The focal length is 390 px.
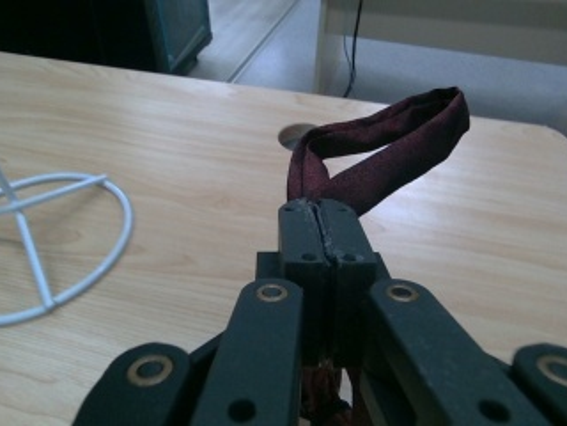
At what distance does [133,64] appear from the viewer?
4.938ft

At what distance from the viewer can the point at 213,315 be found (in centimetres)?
23.5

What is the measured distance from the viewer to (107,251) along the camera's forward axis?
0.267 meters

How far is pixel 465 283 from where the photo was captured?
25.3 centimetres

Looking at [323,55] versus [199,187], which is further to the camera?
[323,55]

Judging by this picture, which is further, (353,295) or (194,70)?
(194,70)

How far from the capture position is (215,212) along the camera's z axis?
0.973 ft

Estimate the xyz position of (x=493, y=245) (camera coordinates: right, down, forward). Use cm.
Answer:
(15.1, 2.4, 27.6)

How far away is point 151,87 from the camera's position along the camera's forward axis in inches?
17.03

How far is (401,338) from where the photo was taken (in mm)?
60

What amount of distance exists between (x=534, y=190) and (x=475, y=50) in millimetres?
1242

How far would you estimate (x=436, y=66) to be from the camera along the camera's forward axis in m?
1.993

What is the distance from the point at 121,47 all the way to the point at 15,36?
1.106 ft

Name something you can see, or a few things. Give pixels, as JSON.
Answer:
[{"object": "dark red strap", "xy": [390, 137]}]

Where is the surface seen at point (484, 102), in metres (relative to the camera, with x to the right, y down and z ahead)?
(0.918, -0.505, 1.748)

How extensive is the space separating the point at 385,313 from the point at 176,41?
1.902 m

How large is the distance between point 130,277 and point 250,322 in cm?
21.3

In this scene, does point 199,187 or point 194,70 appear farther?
point 194,70
